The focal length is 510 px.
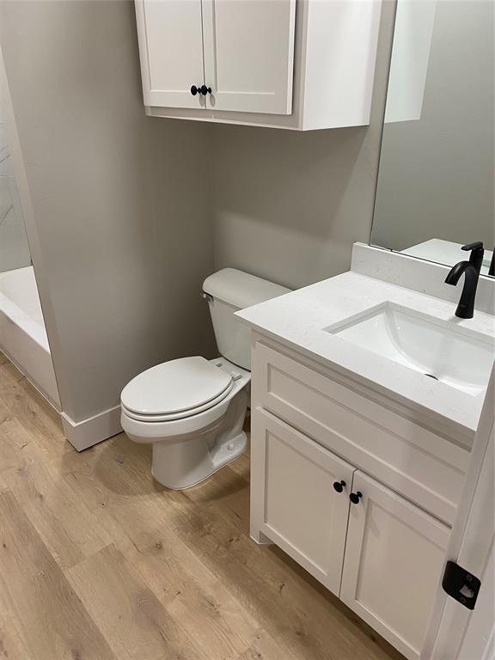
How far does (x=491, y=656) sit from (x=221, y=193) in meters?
1.96

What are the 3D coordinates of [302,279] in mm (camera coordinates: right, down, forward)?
(216, -199, 2037)

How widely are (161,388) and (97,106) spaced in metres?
1.04

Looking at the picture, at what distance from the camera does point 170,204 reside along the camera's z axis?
7.20 ft

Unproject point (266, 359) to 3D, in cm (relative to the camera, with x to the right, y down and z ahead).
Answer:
(5, 8, 142)

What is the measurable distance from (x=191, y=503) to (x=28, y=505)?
2.04ft

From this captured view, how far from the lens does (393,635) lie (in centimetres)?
135

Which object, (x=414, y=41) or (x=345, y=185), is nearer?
(x=414, y=41)

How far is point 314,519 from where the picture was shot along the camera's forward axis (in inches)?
57.9

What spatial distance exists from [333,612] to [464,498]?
1.20m

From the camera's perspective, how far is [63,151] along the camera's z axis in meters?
1.80

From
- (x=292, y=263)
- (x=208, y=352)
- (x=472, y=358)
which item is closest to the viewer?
(x=472, y=358)

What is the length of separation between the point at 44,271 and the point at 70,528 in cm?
95

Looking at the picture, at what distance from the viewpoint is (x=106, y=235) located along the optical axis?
2.02 meters

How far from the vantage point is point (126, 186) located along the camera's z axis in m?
2.02

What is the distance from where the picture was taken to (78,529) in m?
1.87

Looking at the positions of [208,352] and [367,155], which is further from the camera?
[208,352]

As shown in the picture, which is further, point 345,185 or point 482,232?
point 345,185

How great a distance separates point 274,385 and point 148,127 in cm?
120

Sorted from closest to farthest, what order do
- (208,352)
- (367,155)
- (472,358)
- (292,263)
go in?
(472,358) → (367,155) → (292,263) → (208,352)

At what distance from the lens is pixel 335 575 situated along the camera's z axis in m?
1.46

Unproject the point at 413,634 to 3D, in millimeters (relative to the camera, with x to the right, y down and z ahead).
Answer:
(416, 763, 1288)

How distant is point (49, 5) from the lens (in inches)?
64.0
